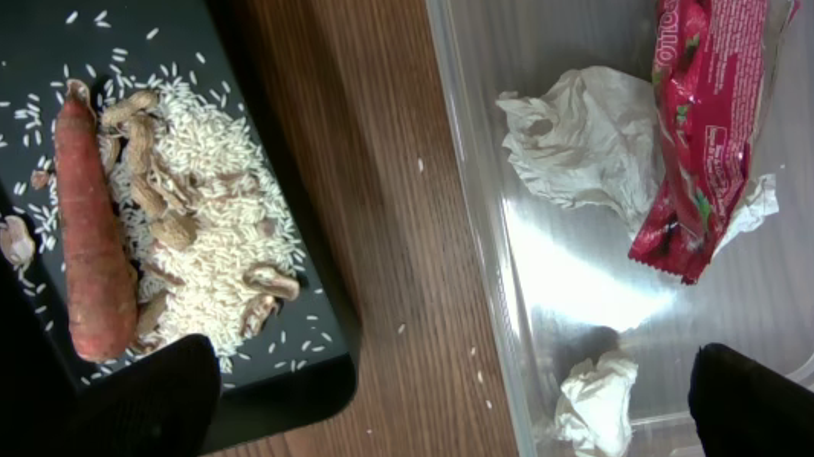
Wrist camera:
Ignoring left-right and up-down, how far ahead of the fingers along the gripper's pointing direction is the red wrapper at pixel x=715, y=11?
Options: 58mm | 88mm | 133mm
133mm
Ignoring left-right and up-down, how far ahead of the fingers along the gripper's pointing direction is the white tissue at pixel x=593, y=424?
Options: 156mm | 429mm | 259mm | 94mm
94mm
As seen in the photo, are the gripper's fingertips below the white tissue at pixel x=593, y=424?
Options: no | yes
no
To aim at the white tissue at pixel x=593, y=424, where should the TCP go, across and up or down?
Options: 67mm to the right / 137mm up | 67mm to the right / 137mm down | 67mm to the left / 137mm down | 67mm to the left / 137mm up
67mm to the right / 137mm down
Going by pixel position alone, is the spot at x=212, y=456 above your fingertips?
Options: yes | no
no
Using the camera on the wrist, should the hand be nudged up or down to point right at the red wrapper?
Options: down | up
up
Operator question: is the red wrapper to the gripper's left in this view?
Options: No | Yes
No
